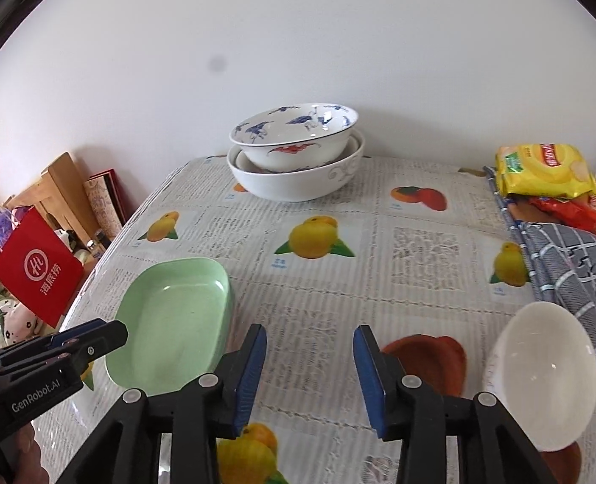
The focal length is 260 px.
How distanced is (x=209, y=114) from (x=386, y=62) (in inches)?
13.64

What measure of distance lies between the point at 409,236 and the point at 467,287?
90 millimetres

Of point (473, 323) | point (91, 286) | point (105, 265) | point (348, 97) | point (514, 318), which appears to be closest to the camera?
point (514, 318)

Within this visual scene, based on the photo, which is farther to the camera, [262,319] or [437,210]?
[437,210]

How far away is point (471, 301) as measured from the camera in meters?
0.215

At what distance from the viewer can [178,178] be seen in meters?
0.483

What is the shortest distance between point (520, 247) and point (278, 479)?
1.180 ft

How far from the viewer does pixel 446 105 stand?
34.8 centimetres

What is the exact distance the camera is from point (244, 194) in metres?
0.395

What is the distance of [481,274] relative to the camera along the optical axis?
9.22 inches

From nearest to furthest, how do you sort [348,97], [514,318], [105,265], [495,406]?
1. [495,406]
2. [514,318]
3. [105,265]
4. [348,97]

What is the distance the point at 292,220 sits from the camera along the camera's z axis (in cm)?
32.4

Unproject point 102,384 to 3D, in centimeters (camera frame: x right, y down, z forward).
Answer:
(-22.4, 15.2, 19.8)

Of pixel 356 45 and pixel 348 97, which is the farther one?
pixel 348 97

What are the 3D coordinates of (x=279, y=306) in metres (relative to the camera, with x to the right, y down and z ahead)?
(-0.018, 0.062, 0.248)

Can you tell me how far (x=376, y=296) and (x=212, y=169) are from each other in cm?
39.6

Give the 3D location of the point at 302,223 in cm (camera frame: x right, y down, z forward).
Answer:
(0.5, -2.2, 31.6)

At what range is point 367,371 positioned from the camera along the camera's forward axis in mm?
82

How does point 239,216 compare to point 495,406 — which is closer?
point 495,406

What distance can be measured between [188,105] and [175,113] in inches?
1.64

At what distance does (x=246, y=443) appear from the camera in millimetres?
158

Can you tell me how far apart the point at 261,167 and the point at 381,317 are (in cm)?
23.5

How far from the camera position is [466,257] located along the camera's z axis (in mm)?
252
